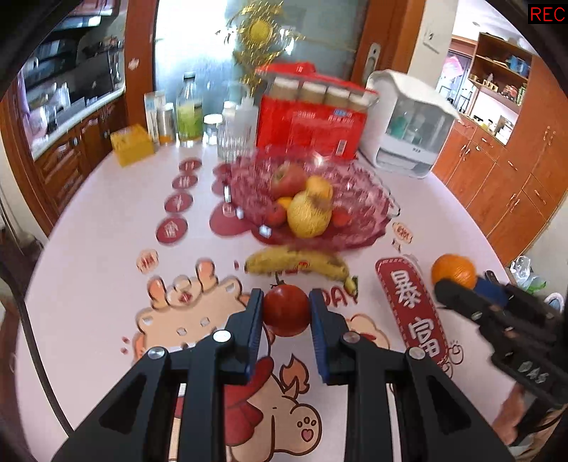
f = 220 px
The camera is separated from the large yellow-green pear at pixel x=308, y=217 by 0.302 metres.
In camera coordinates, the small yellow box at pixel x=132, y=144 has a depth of 0.412 metres.
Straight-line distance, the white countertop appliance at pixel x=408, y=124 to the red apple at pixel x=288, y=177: 0.438 metres.
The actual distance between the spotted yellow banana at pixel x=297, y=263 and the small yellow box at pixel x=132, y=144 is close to 0.496 metres.
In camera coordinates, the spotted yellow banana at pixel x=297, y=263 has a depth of 0.287 metres.
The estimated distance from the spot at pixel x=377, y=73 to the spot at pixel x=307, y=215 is 0.506 metres.
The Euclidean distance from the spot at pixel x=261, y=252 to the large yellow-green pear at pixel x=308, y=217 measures 0.081 metres.
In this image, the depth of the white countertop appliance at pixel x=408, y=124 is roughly 0.484 metres.
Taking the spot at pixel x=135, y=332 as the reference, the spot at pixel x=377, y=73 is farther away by 0.224 metres.
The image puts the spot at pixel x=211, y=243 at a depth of 0.316 metres.
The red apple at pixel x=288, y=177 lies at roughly 0.354 metres from the camera.
